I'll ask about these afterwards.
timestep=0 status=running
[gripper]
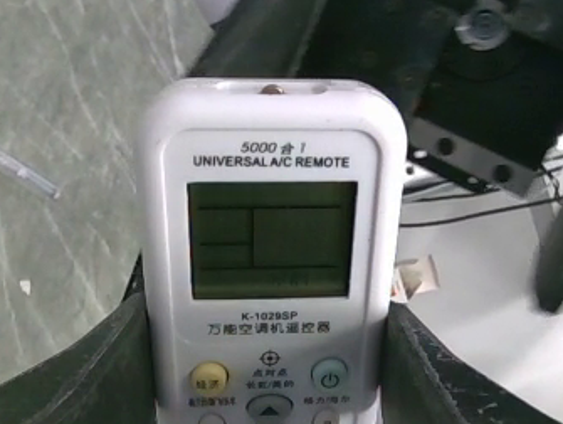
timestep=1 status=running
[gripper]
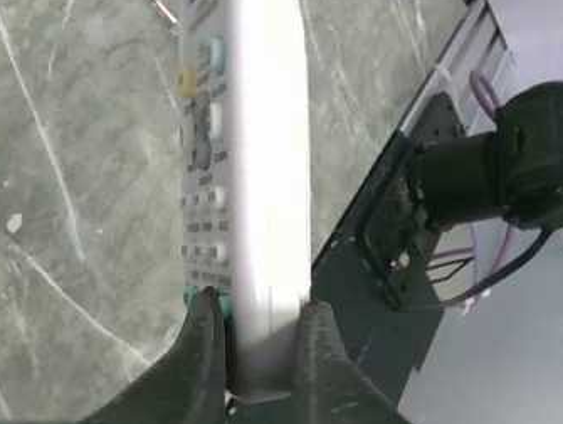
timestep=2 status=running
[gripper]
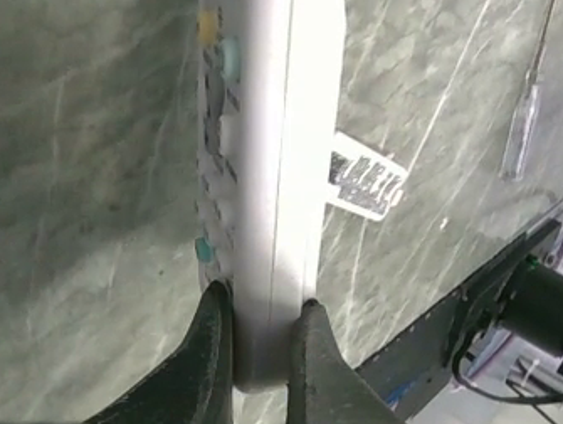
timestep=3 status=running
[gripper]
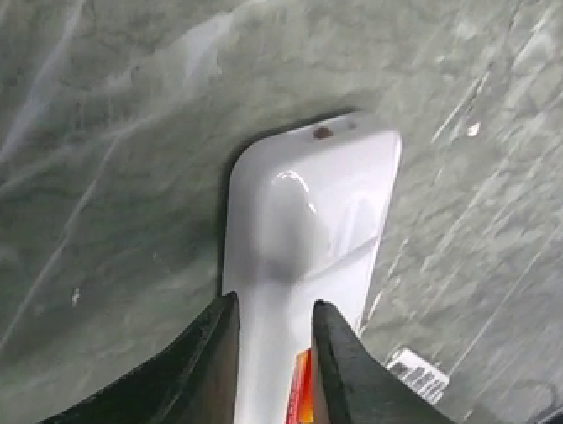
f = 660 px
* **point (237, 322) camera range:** 7 in
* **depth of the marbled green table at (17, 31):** 4 in
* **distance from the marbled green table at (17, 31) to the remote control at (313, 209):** 3 in
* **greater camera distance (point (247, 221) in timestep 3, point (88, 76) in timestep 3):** point (247, 221) in timestep 3
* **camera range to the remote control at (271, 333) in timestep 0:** 5 in
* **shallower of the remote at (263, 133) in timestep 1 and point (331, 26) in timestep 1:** the remote at (263, 133) in timestep 1
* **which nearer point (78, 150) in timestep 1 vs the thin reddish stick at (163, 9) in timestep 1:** point (78, 150) in timestep 1
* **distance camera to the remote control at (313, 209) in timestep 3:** 6 in
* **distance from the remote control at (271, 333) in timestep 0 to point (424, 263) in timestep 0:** 34 in
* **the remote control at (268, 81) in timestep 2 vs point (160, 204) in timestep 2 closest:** the remote control at (268, 81) in timestep 2
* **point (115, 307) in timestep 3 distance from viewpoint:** 6 in
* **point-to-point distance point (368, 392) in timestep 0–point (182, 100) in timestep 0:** 2 in
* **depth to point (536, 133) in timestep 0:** 8 in
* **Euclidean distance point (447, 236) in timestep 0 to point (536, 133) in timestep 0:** 34 in
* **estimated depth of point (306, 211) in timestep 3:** 6 in
